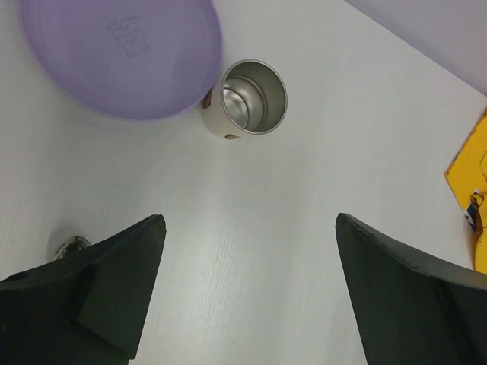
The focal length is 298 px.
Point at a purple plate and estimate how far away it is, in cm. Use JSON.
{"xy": [115, 52], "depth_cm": 32.0}
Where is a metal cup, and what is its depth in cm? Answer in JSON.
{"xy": [251, 95], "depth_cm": 36.7}
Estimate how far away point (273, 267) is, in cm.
40.8
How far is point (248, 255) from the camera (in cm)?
39.2
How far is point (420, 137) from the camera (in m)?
0.55
